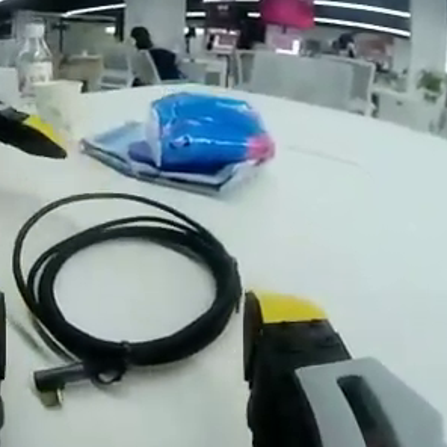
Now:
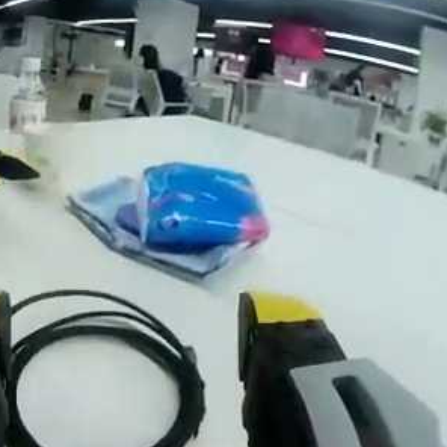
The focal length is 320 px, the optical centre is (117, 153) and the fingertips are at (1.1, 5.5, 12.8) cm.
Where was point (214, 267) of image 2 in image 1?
[227, 177]
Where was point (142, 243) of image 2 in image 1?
[157, 168]
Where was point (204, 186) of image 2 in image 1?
[209, 112]
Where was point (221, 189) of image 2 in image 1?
[224, 113]
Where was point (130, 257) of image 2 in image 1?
[146, 180]
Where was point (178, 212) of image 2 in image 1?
[189, 134]
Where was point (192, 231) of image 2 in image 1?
[203, 151]
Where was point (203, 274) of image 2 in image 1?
[217, 185]
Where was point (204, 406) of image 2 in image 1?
[240, 285]
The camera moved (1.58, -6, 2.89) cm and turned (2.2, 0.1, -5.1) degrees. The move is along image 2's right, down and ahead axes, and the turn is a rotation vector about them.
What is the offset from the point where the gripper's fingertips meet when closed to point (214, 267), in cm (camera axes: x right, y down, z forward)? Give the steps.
In image 1: (227, 177)
Lens distortion: too large to triangulate
Estimated depth: about 27.2 cm
Right of the camera: about 9.0 cm
Down from the camera: about 10.5 cm
Offset = (right, down, depth) - fingertips = (9.0, 10.5, 27.2) - (1.1, 5.5, 12.8) = (7.9, 5.0, 14.4) cm
If I closed now, would that point be between the fingertips? no
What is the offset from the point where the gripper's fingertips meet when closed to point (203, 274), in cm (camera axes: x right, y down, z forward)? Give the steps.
In image 1: (217, 185)
Lens distortion: too large to triangulate
Estimated depth: about 26.8 cm
Right of the camera: about 7.8 cm
Down from the camera: about 10.9 cm
Offset = (right, down, depth) - fingertips = (7.8, 10.9, 26.8) - (1.1, 5.5, 12.8) = (6.7, 5.4, 14.0) cm
If I closed now, would that point be between the fingertips? no
